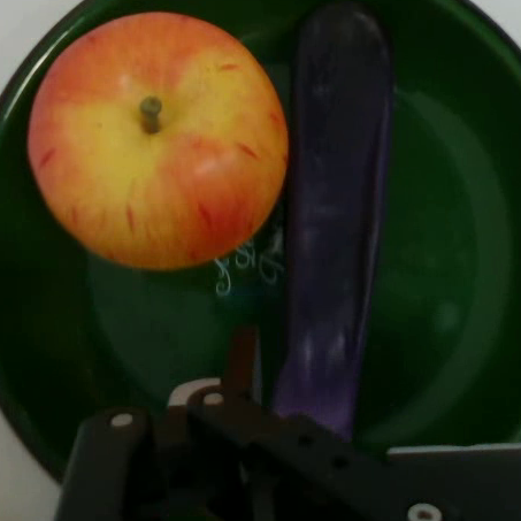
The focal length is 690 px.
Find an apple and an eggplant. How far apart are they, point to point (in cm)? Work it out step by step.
Apple: at (158, 138), depth ~ 20.6 cm
Eggplant: at (338, 213), depth ~ 24.0 cm
Gap in the image plane ~ 5.9 cm
Depth gap = 24.0 - 20.6 = 3.4 cm
Total distance = sqrt(gap in the image plane**2 + depth gap**2) = sqrt(5.9**2 + 3.4**2) = 6.8 cm
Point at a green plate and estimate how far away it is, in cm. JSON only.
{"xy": [492, 213], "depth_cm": 26.7}
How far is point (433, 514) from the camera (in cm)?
9.3
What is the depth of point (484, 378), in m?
0.256
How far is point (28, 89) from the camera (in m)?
0.251
